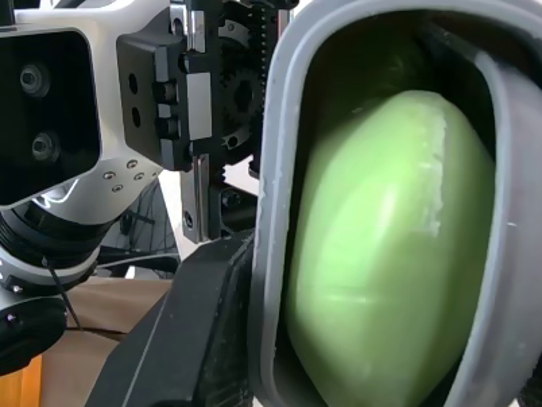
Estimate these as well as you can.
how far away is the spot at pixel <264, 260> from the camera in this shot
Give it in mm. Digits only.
70

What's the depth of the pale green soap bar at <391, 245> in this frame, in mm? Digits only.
57

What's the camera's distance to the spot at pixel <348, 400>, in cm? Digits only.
7

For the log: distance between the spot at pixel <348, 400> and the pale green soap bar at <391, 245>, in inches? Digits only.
1

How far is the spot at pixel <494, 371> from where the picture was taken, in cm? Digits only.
6

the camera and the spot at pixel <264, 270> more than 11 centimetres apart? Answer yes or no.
no

